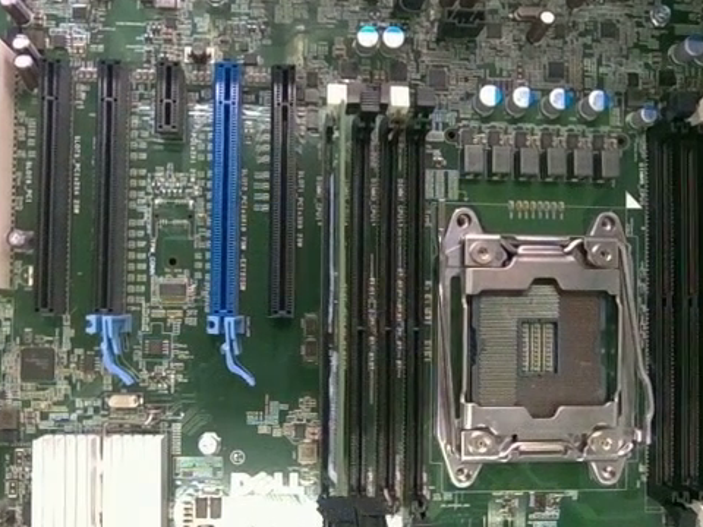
Estimate depth: pixel (460, 9). 21.6 cm
Check whether the distance from the camera to pixel (555, 498) is below 41 cm. (Y/N) Y
How far back from the lens is pixel (504, 284)? 21.3 cm
